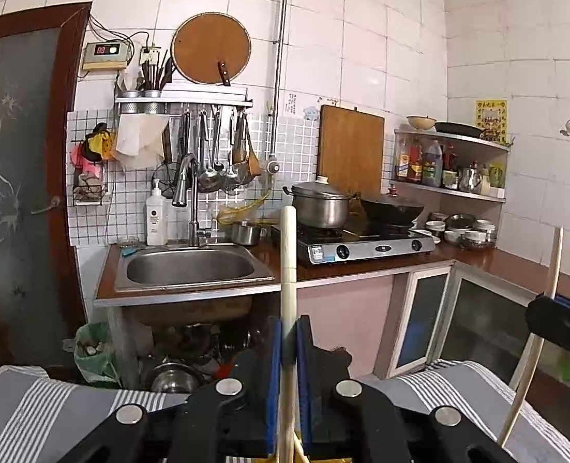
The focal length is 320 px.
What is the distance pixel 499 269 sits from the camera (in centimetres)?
128.3

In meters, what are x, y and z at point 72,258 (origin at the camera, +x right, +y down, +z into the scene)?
(-0.973, 0.113, 1.227)

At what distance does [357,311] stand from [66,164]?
1398 millimetres

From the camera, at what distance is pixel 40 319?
120.4cm

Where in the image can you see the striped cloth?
[3,435]

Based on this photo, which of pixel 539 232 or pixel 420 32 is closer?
pixel 539 232

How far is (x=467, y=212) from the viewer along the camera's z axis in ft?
6.229

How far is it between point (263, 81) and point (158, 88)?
502 mm

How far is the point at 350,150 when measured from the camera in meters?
1.676

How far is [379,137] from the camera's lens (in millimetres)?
1750

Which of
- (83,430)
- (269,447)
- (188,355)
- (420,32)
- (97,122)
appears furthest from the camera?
(420,32)

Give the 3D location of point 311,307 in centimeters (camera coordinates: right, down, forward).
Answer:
(9.5, 27.4, 113.7)

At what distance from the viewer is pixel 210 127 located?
131.2cm

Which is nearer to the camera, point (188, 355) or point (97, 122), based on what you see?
point (97, 122)

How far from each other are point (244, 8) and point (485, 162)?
164.2 centimetres

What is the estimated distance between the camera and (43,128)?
104.6 cm

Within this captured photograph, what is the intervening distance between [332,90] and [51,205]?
1.497 metres

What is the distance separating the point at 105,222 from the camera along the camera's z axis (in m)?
1.256
